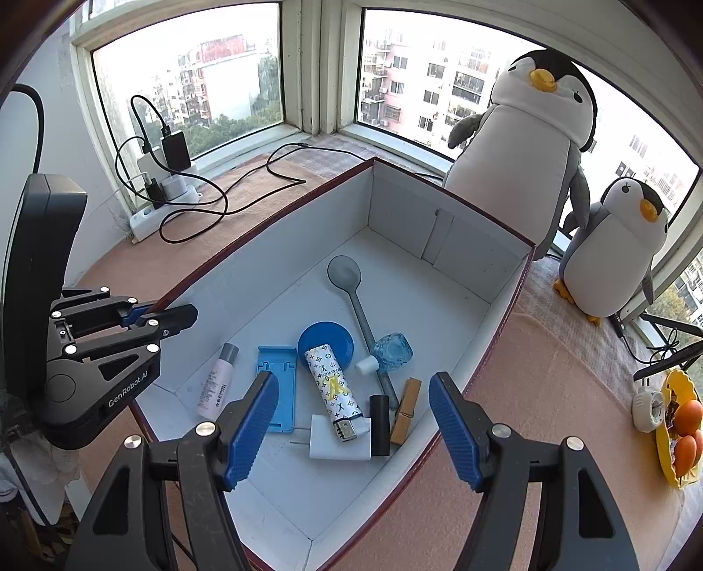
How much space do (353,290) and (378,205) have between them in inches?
4.34

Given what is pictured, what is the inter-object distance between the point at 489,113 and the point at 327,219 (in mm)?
256

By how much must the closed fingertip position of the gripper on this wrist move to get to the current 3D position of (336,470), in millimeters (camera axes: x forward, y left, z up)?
(63, 15, -99)

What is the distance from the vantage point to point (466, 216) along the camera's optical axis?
0.777ft

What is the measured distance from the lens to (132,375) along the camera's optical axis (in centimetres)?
9.7

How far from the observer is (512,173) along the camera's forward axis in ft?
0.841

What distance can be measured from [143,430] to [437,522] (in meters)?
0.232

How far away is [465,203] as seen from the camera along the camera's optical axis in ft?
0.751

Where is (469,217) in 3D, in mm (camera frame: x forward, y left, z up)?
(235, -112, 84)

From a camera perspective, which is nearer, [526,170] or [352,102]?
[526,170]

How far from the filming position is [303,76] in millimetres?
401

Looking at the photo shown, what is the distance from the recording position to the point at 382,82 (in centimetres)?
41.0

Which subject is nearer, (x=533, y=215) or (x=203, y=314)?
(x=203, y=314)

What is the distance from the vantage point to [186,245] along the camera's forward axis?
31.7cm

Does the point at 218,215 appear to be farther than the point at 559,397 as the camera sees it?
Yes

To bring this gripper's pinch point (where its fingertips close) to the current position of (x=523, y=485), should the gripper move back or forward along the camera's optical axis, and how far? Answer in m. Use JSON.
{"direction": "back", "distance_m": 0.082}

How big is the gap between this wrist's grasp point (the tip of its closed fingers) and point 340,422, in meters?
0.074

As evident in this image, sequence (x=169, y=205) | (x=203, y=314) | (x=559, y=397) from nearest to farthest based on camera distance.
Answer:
(x=203, y=314) < (x=559, y=397) < (x=169, y=205)

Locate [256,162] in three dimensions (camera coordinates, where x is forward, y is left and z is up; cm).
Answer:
(43.8, 18.2, 26.9)

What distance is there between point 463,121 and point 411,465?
0.407 meters

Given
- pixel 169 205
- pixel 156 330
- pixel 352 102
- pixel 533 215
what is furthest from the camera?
pixel 352 102

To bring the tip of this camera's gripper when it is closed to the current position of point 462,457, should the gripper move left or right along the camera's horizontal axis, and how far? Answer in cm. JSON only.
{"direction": "right", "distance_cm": 3.4}

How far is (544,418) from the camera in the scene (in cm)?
21.8

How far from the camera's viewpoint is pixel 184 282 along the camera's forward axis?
16.3 cm

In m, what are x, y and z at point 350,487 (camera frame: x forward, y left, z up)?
(0.185, 0.002, -0.149)

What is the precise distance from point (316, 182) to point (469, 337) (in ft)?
1.067

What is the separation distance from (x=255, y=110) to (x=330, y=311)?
0.473 meters
